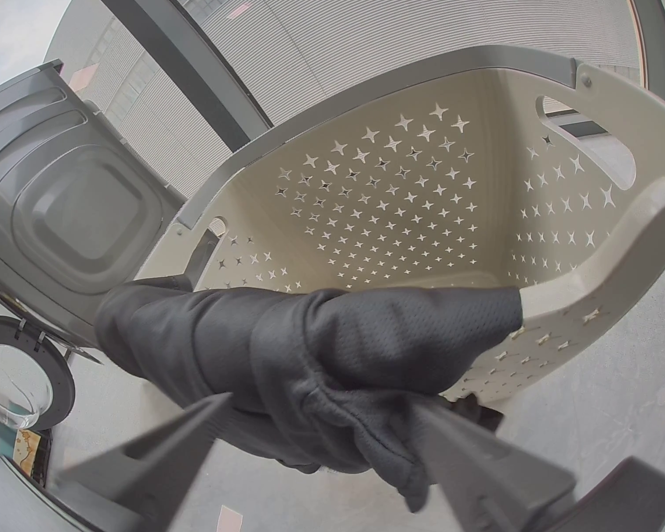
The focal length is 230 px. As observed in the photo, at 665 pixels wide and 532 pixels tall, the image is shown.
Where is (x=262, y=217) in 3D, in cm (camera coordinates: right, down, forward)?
(-10.4, -7.4, 32.8)

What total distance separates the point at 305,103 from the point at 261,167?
1.398 ft

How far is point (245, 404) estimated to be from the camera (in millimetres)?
92

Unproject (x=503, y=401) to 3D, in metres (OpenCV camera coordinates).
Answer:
(0.247, 0.186, 0.251)

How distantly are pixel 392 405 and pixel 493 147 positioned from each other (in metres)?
0.28

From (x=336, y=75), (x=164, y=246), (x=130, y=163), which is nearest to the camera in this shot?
(x=164, y=246)

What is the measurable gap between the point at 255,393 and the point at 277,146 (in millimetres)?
279

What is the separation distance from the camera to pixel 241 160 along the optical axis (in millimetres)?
278

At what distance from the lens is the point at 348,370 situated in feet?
0.24

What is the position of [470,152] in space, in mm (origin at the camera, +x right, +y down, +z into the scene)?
(165, -136, 237)

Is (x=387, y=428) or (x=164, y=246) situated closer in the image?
(x=387, y=428)

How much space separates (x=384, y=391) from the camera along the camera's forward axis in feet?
0.27

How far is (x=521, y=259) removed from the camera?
0.862 feet

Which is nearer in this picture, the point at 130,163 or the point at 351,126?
the point at 351,126

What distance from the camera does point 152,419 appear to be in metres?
0.52

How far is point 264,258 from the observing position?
0.33 metres

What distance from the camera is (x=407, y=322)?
0.234 feet

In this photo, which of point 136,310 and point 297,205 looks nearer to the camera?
point 136,310

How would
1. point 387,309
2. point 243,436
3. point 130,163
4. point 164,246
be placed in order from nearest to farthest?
point 387,309 < point 243,436 < point 164,246 < point 130,163

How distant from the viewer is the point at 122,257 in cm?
32.6

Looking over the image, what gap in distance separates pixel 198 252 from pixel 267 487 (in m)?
0.43

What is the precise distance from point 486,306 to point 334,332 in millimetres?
50

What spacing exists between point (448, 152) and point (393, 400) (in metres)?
0.28
